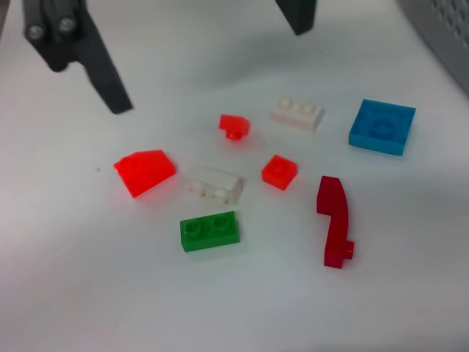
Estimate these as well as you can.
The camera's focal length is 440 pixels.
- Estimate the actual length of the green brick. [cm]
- Around 3.2cm
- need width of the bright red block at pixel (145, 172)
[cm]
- Around 3.1cm
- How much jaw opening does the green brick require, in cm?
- Around 1.8cm
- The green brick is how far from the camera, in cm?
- Around 24.1cm
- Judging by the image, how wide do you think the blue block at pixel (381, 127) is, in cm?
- Around 3.1cm
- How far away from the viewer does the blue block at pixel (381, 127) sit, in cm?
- Around 26.6cm
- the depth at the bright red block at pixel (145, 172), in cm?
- Around 26.7cm
